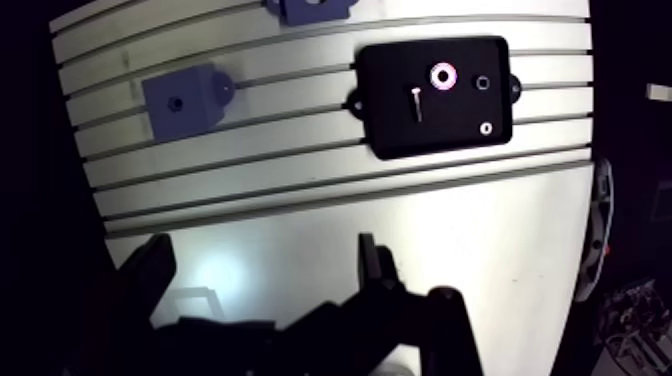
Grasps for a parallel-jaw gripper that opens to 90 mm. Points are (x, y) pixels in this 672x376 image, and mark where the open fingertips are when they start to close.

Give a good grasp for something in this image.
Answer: [[185, 63], [199, 134]]

